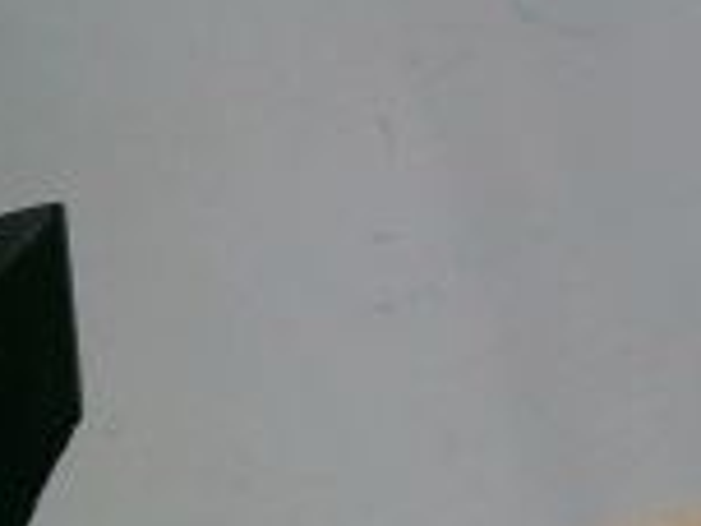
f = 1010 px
The surface at [532, 491] and the surface at [454, 288] sit about 8.9 cm from each other.
From the look of it, the surface at [606, 223] is 40.3 cm from the camera.
From the viewpoint of this photo, the surface at [454, 288] is 40.2 cm away.
Looking through the camera, the surface at [371, 472] is about 40.8 cm away.
From the look of it, the surface at [486, 16] is 39.3 cm from the camera.
